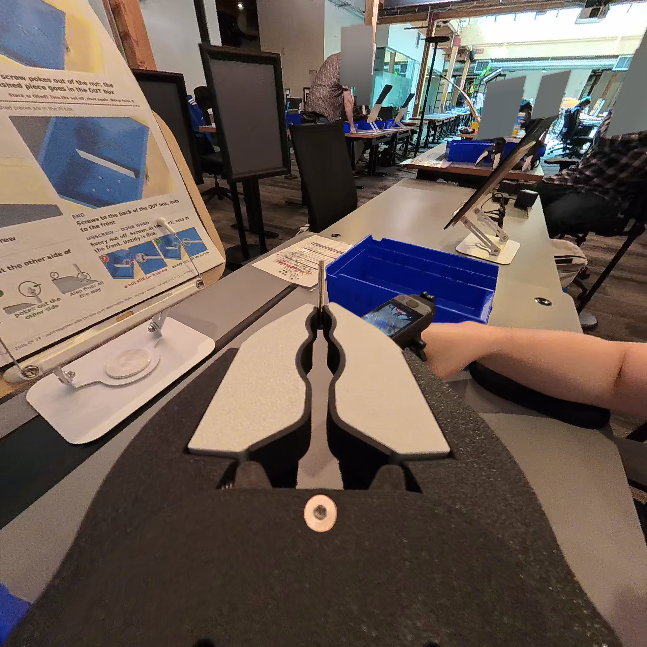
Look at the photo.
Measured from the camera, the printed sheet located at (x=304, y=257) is 76.5 centimetres away.
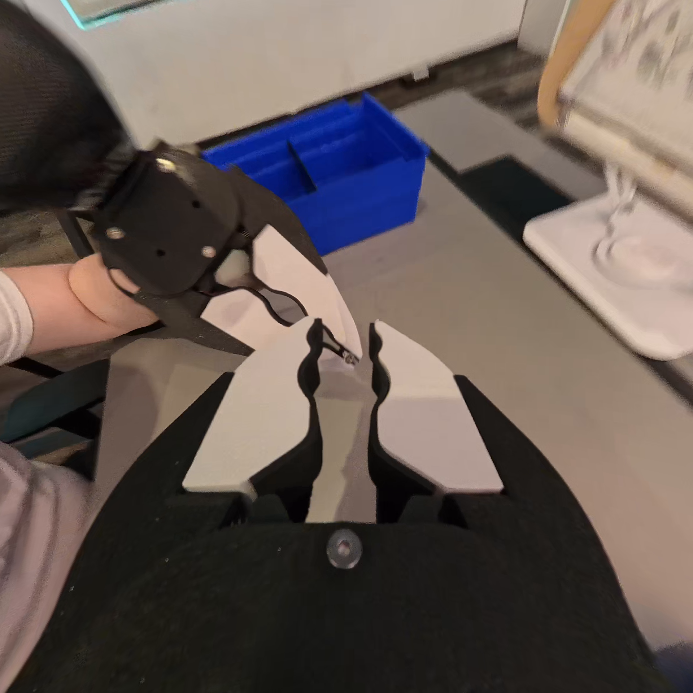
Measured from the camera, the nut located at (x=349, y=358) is 18.3 centimetres away.
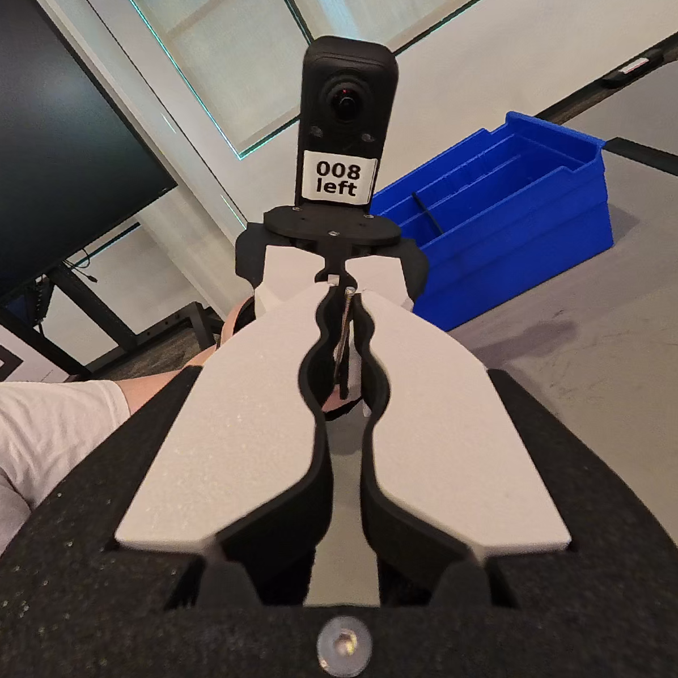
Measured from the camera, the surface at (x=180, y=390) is 8.9 centimetres away.
